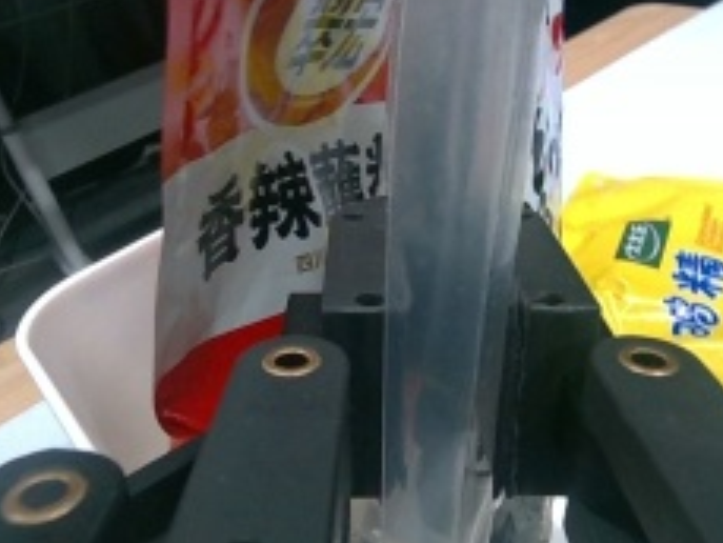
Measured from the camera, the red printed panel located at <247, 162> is 18.4cm away.
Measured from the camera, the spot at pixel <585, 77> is 53.8cm away.
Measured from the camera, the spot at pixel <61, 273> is 167.7cm away.
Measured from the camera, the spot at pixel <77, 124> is 156.0cm away.
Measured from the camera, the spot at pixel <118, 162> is 198.0cm away.
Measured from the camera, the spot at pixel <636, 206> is 32.5cm away.
